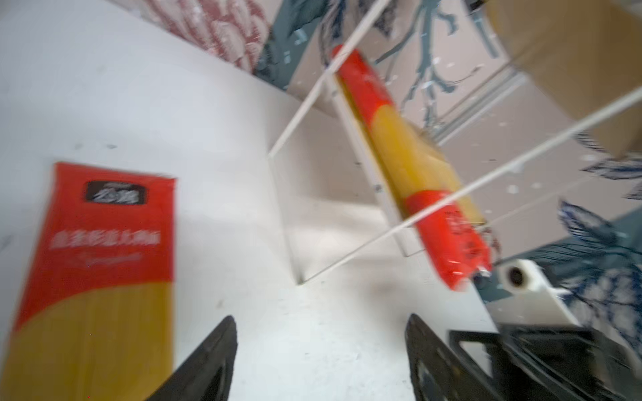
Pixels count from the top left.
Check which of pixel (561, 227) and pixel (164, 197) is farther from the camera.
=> pixel (561, 227)
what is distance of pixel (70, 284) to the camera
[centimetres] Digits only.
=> 15.3
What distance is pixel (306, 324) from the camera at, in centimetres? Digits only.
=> 27.0
